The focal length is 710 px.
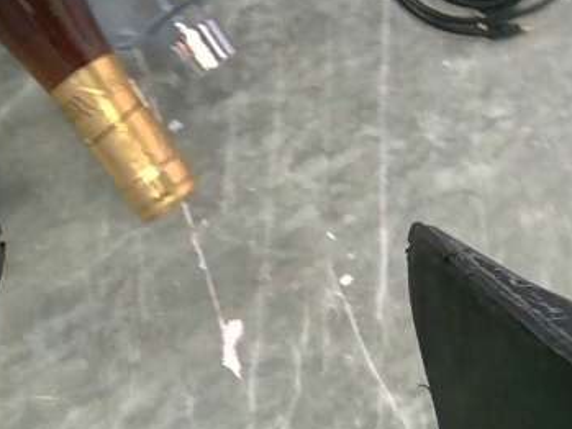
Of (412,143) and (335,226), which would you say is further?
(412,143)

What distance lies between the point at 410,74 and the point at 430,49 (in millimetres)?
26

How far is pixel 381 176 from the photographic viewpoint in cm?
46.9

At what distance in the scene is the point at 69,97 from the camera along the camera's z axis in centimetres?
25.7

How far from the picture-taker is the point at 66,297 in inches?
15.22

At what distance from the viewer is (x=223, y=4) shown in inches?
17.45

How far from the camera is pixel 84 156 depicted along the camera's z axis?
39.9 cm

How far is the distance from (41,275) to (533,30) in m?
0.391

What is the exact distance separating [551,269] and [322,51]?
220mm

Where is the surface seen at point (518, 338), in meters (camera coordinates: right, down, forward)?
(0.030, 0.016, 0.096)

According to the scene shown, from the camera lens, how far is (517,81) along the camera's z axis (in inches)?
20.50

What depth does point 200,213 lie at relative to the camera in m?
0.421

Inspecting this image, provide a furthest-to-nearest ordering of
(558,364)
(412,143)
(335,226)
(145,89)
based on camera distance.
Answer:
1. (412,143)
2. (335,226)
3. (145,89)
4. (558,364)

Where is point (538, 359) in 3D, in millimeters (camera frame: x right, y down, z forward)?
(31, 18, 92)

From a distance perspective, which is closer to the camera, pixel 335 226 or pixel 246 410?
pixel 246 410

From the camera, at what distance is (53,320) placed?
0.383 metres

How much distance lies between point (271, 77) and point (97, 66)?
203 millimetres

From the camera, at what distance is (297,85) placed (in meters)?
0.455

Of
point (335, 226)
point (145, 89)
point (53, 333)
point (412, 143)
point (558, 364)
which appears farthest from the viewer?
point (412, 143)

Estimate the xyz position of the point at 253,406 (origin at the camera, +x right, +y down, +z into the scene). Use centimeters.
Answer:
(-2.0, 11.0, 41.9)

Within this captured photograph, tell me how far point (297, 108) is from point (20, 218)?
0.183 m

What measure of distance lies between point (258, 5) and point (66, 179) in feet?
0.551

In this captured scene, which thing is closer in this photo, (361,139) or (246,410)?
(246,410)
